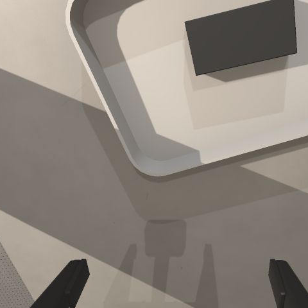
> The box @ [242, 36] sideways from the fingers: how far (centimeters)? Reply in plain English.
Just about 3.7 centimetres to the right.
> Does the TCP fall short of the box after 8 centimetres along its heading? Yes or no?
yes
